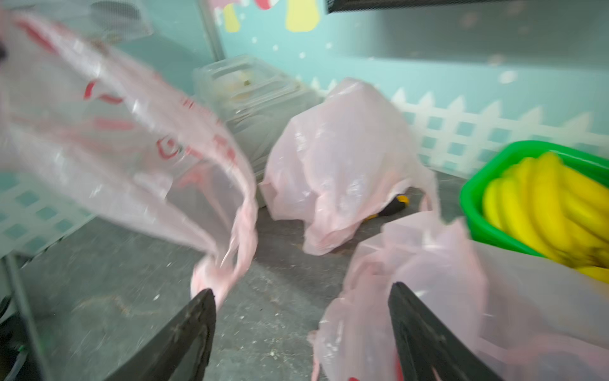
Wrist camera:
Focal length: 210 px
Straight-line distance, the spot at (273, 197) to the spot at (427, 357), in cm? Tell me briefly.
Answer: About 34.8 cm.
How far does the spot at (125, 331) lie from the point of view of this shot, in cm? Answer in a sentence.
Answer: It's 36.1 cm away.
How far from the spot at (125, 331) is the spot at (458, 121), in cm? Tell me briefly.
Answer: About 76.8 cm.
